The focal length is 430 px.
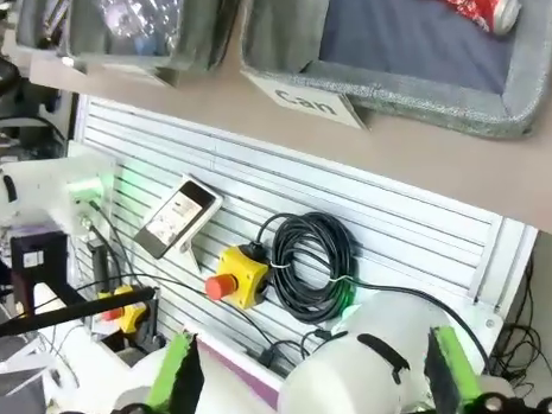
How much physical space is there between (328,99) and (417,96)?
0.085m

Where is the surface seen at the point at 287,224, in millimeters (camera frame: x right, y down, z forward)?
(18, 27, 641)

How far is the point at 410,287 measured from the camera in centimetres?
55.5

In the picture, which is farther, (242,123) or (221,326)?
(221,326)

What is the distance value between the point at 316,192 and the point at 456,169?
0.907 feet

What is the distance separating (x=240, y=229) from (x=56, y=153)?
202.4 cm

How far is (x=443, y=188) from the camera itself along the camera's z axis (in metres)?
0.390

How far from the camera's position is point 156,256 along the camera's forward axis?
695 mm

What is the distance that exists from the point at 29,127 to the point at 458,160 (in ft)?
8.146

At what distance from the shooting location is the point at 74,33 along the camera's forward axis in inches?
23.93

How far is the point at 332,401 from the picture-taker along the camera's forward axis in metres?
0.332

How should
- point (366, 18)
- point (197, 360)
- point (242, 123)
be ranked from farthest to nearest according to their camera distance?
1. point (242, 123)
2. point (366, 18)
3. point (197, 360)

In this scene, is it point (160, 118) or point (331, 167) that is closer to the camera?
point (331, 167)

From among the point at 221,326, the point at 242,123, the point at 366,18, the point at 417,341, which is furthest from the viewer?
the point at 221,326

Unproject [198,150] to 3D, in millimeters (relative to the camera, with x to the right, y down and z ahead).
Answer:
(-142, -104, 773)

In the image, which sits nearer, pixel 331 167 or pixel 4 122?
pixel 331 167

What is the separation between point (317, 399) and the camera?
0.341m

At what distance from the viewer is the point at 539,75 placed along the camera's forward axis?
257 millimetres

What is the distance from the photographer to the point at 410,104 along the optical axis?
320mm

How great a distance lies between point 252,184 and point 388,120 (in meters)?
0.331

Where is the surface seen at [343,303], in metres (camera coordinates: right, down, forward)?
(0.095, 0.136, 0.589)

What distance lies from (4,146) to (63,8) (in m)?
1.965

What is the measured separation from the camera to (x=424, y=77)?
380mm
